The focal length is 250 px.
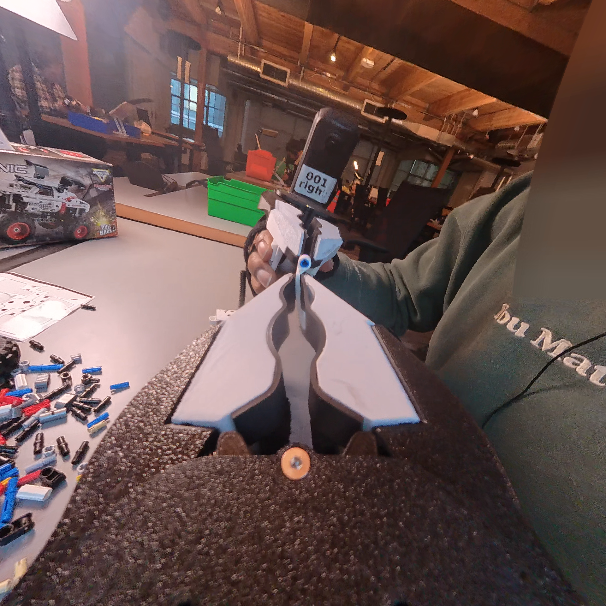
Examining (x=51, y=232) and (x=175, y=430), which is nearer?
(x=175, y=430)

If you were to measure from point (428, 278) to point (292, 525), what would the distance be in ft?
1.386

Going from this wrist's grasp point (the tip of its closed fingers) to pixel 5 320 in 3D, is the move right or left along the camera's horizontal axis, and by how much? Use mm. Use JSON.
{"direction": "left", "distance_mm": 328}

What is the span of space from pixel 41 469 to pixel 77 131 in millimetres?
2878

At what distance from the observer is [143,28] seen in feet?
12.143

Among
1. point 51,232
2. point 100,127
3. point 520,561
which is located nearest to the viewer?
point 520,561

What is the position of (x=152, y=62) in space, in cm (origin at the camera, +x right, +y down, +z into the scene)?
(-234.4, -375.3, 397.0)

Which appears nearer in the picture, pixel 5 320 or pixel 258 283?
pixel 258 283

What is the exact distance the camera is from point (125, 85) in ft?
9.543

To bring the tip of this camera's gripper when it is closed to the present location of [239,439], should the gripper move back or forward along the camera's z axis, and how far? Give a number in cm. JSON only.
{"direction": "back", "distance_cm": 9.4}

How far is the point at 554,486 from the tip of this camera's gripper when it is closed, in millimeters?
235

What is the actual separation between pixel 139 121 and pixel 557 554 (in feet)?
15.189

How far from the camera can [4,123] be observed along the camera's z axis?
19.12 inches

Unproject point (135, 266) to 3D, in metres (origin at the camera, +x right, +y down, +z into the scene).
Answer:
(-0.307, -0.067, 0.465)

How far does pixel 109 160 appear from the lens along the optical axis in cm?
269.8

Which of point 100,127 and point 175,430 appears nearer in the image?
point 175,430

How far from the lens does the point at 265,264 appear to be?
0.221 m

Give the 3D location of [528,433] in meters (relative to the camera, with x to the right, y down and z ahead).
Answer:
(0.184, 0.106, 0.207)

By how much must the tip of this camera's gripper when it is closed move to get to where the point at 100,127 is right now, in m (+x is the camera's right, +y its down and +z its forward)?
(-1.908, -1.635, 2.240)

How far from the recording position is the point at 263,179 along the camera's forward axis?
3003 millimetres

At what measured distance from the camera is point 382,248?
1088 mm

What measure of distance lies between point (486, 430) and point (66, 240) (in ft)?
2.275

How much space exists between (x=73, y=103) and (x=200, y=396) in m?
3.691

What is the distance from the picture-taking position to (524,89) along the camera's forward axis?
3.258 meters

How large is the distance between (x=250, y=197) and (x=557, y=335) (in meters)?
0.740

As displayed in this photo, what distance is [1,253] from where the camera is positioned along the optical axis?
390mm

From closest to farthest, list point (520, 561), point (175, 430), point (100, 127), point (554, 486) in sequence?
point (520, 561), point (175, 430), point (554, 486), point (100, 127)
